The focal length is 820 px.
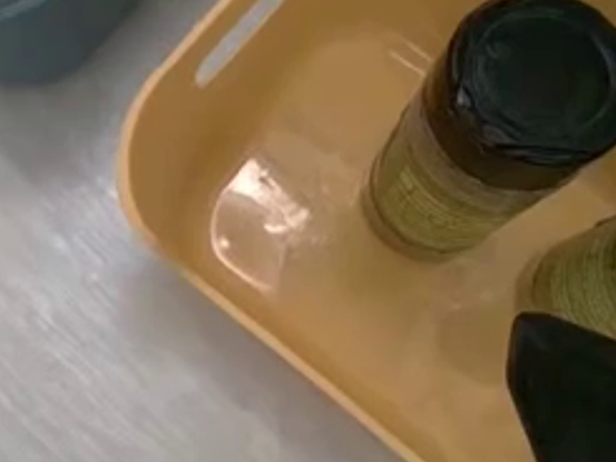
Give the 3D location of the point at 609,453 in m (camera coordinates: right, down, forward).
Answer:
(0.031, 0.023, 0.093)

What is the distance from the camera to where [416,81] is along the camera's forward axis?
303 mm

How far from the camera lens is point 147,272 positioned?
0.913 ft

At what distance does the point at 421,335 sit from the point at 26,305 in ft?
0.434

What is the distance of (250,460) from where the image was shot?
10.57 inches

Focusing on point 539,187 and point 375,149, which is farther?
point 375,149

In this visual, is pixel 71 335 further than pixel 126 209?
Yes

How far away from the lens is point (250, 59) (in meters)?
0.256

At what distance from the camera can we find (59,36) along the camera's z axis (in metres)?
0.247

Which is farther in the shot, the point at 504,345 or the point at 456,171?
the point at 504,345

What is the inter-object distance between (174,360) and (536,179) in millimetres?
133

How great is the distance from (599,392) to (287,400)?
0.620 ft

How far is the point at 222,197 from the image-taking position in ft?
0.918

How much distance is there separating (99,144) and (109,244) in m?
0.038

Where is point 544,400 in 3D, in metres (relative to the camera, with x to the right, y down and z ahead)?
(0.027, 0.020, 0.105)

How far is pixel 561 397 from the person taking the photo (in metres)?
0.101

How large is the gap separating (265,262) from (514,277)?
0.083 meters

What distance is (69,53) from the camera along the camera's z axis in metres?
0.269

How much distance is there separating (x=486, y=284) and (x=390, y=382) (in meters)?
0.047

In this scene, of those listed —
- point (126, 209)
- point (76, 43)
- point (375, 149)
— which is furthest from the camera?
point (375, 149)

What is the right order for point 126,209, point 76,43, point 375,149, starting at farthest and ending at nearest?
point 375,149
point 76,43
point 126,209

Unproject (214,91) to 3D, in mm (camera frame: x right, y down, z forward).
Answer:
(-29, -43, 249)

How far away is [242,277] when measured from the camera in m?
0.275
